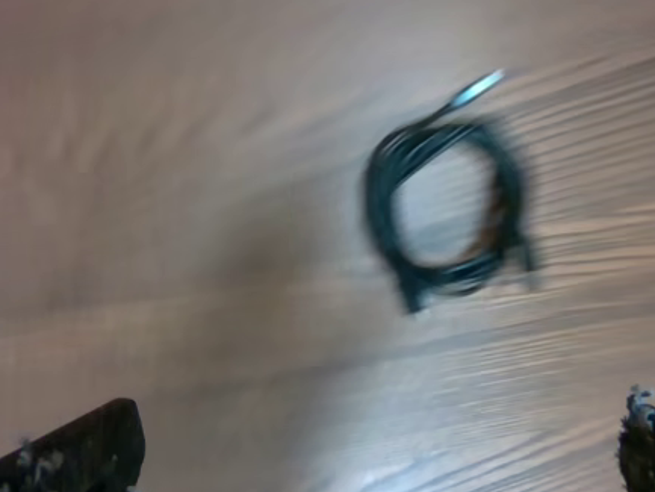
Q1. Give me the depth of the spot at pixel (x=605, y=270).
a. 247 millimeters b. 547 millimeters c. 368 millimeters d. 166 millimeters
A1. c

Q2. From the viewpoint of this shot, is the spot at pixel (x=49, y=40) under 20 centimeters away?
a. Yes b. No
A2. b

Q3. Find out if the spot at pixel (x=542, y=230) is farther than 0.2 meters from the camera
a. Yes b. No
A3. a

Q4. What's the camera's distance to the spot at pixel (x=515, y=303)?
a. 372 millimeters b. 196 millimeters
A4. a

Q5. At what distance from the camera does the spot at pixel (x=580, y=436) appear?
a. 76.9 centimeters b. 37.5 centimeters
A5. b

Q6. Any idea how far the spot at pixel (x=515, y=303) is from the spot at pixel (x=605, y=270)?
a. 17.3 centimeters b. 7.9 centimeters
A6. b

